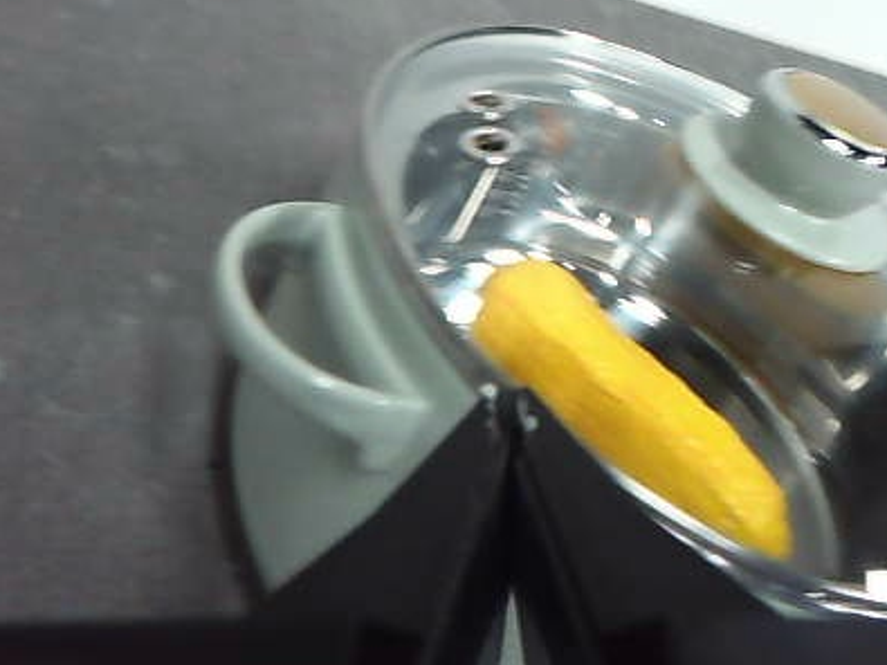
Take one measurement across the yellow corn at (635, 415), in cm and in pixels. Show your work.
Physical size ≈ 12.8 cm
Endpoints: (490, 279), (783, 554)
Size in the image = √((783 − 490)² + (554 − 279)²) = 402 px
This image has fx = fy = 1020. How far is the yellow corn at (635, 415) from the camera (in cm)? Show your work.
Distance = focal length × physical size ÷ size in the image = 1020 × 12.8 ÷ 402 = 32.5 cm
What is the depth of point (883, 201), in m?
0.284
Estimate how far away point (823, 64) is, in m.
0.959
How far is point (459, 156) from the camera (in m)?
0.344
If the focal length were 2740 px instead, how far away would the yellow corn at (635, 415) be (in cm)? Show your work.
Distance = focal length × physical size ÷ size in the image = 2740 × 12.8 ÷ 402 = 87.2 cm
